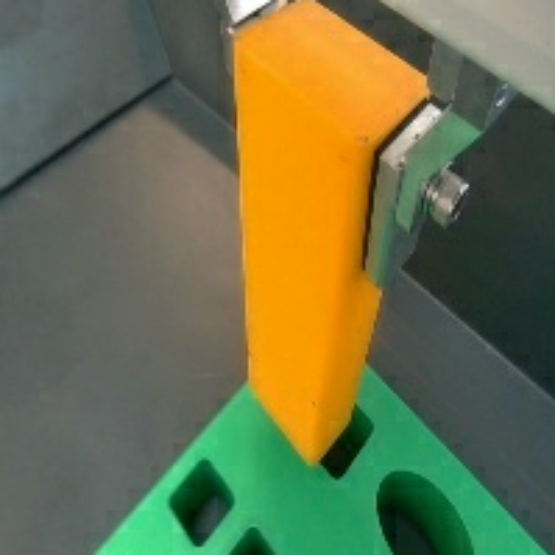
The estimated depth of point (26, 305) from the camera is 35.1 cm.
Relative to the camera, point (1, 430) sits at a depth of 30.2 cm.
Checking point (366, 455) against point (341, 469), the farther from the camera turns out to be point (341, 469).
Point (522, 419) has a depth from the camera of 30.1 cm.
Between point (104, 341) and point (341, 469), the distance is 19.0 cm.
Comparing how far point (154, 188) and point (104, 341) are from the camera, the nearer is point (104, 341).
Point (522, 419) and point (26, 305) sit about 38.2 cm from each other.
